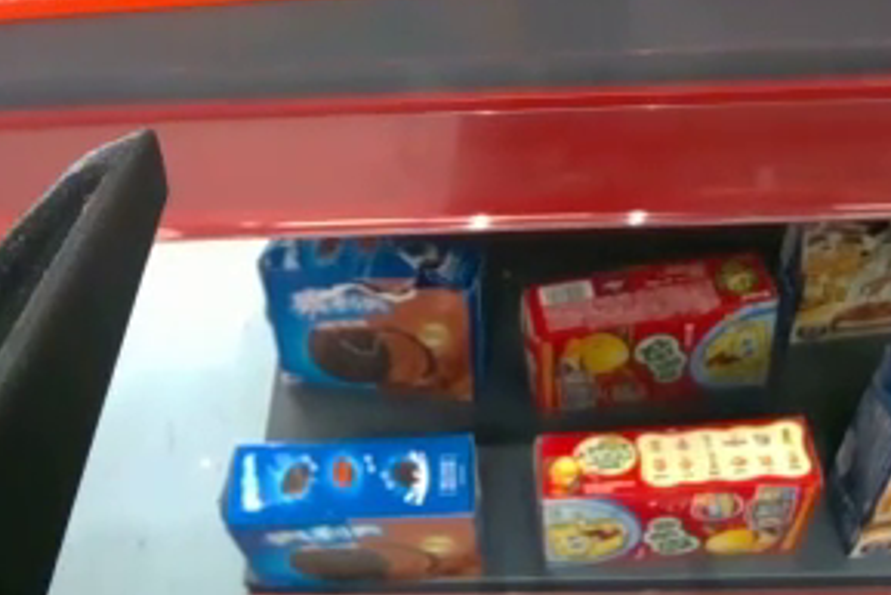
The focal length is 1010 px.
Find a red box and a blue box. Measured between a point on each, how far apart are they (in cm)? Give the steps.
Red box: pixel (676, 488), depth ≈ 50.4 cm
Blue box: pixel (346, 513), depth ≈ 50.3 cm
Difference across the image ≈ 16.5 cm
Depth difference = 50.4 − 50.3 = 0.1 cm
Distance = √(difference across the image² + depth difference²) = √(16.5² + 0.1²) = 16.5 cm
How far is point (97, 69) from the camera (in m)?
0.270
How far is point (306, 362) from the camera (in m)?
0.629
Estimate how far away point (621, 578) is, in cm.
53.4
